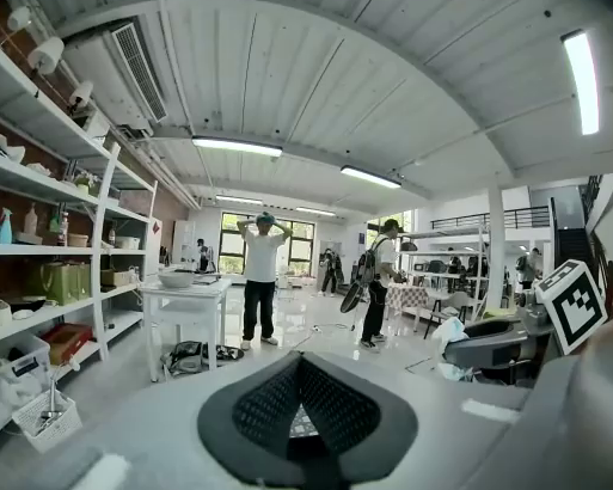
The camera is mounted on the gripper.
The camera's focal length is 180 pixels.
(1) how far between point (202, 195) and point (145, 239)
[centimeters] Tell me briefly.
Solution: The actual distance between point (202, 195) and point (145, 239) is close to 308.8 centimeters.
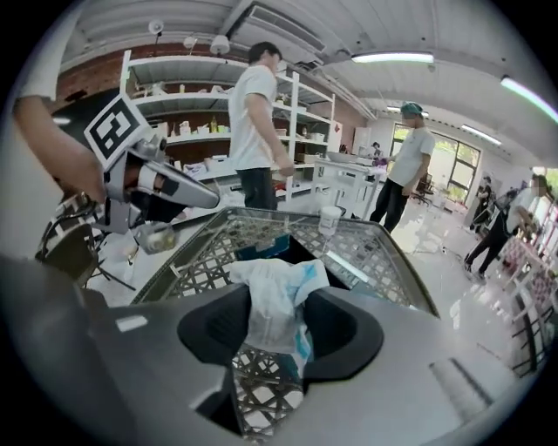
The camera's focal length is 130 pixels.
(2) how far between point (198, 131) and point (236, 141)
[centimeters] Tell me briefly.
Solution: The actual distance between point (198, 131) and point (236, 141) is close to 88.8 centimeters.
